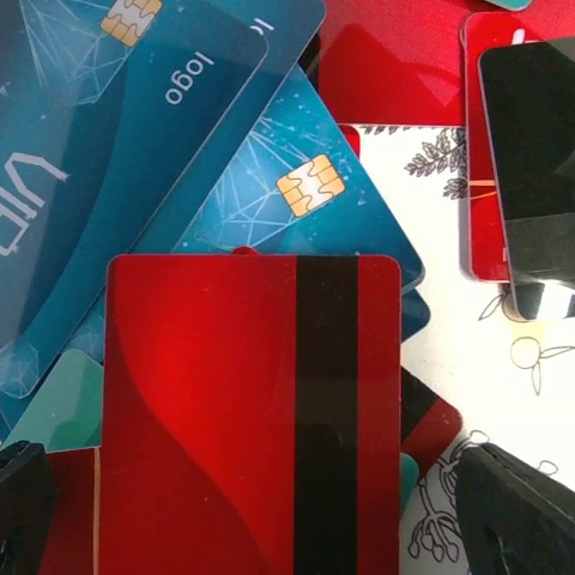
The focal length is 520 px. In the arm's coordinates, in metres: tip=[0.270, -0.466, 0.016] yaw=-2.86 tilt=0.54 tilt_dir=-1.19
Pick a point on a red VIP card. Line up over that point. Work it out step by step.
Red VIP card: pixel (252, 428)
Where the gripper would land: (255, 473)
Offset right in the picture ≈ 0.001 m
Offset up in the picture ≈ 0.009 m
Picture right, in the arm's axes = (cos(yaw), sin(yaw)) = (cos(-2.86), sin(-2.86)) = (-0.961, -0.278)
Picture up, in the arm's axes = (-sin(yaw), cos(yaw)) = (0.278, -0.961)
Move = offset right × picture right + offset up × picture up = 0.001 × (-0.961, -0.278) + 0.009 × (0.278, -0.961) = (0.002, -0.009) m
Target = tip + move = (0.270, -0.466) + (0.002, -0.009) = (0.272, -0.475) m
Length of the move = √(0.002² + (-0.009)²) = 0.009 m
Lined up before the move (within 0.02 m)? 0.009 < 0.02, so yes
